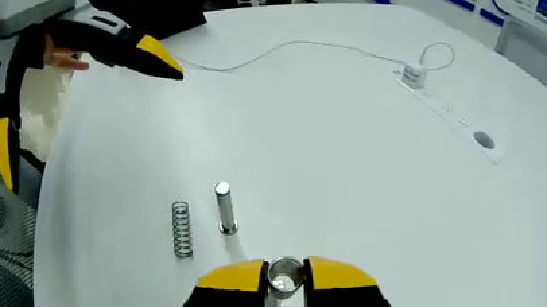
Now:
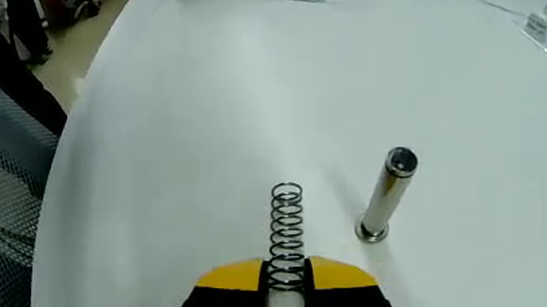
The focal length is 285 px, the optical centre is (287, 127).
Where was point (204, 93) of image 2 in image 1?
[142, 146]
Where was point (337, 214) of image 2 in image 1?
[215, 217]
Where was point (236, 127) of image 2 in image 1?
[162, 169]
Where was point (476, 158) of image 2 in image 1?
[310, 185]
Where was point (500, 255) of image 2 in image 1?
[317, 242]
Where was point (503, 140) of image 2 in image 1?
[337, 172]
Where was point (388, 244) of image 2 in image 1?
[242, 232]
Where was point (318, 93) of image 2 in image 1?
[212, 147]
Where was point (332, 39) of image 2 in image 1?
[229, 105]
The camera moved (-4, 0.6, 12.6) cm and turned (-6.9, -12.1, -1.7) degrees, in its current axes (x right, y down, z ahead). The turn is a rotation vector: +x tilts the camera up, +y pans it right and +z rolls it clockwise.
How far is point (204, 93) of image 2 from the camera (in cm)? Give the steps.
Same point in image 1: (142, 146)
Lens distortion: too large to triangulate
Depth ≈ 21.6 cm
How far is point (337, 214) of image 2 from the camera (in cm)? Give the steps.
Same point in image 1: (215, 217)
Lens distortion: too large to triangulate
Depth ≈ 13.9 cm
